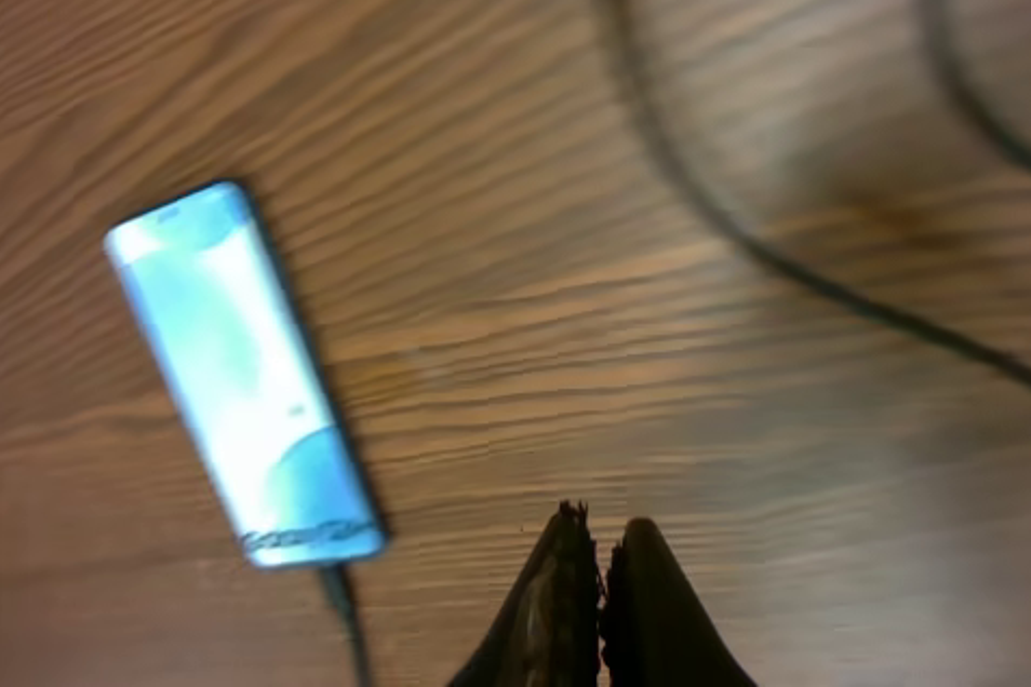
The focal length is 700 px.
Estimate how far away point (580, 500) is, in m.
0.254
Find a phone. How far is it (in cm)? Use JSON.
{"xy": [186, 251], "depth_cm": 26.7}
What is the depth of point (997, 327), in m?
0.196
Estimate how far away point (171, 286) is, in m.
0.275
